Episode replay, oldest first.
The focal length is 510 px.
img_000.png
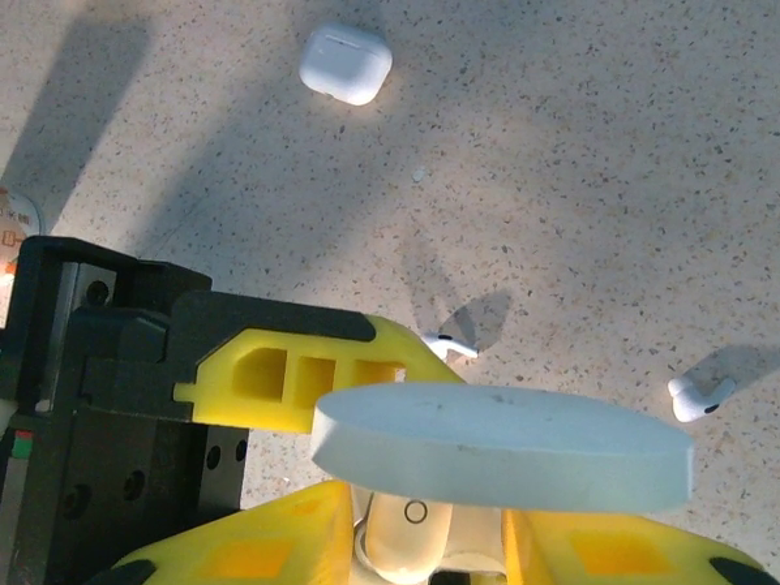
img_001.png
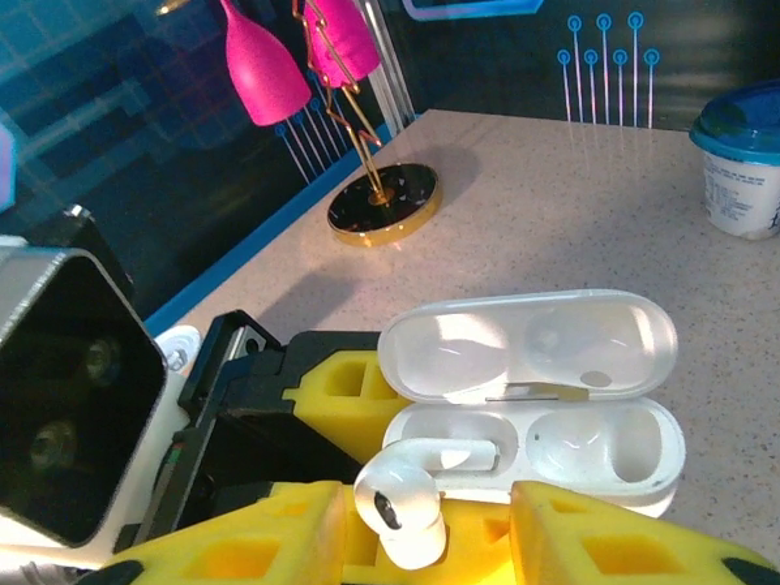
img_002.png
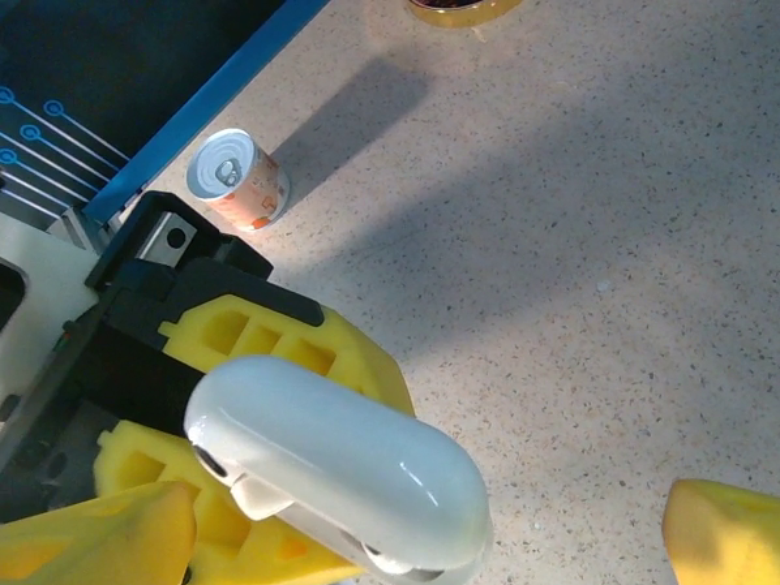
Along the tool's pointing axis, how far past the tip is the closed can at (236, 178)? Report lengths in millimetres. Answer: 395 millimeters.
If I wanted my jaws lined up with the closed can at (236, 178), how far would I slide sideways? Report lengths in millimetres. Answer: 167 millimeters left.
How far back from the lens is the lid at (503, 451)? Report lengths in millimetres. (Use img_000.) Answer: 63 millimeters.
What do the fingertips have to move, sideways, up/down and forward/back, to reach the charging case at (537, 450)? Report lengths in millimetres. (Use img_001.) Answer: 23 millimeters right / 1 millimeter up / 14 millimeters forward.
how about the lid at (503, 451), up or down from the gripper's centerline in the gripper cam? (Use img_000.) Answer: Up.
